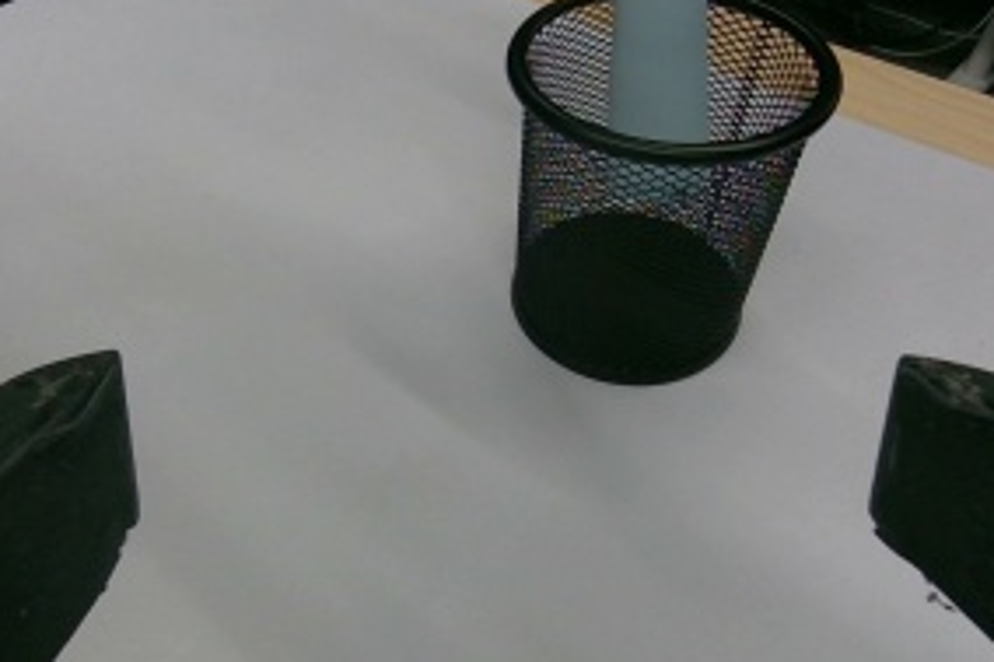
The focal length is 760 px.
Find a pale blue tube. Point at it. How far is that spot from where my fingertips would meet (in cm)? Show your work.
Where the fingertips would meet: at (492, 372), depth ≈ 11.2 cm
Pale blue tube: at (659, 68), depth ≈ 22.1 cm
Ahead = object depth − fingertip depth = 22.1 − 11.2 = 10.9 cm
Right of the fingertips ≈ 5.8 cm
Down from the fingertips ≈ -8.2 cm
Total distance = √(ahead² + right² + down²) = √(10.9² + 5.8² + (-8.2)²) = 14.8 cm
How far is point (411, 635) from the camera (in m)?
0.21
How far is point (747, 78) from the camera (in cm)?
24.1
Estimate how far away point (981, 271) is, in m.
0.29
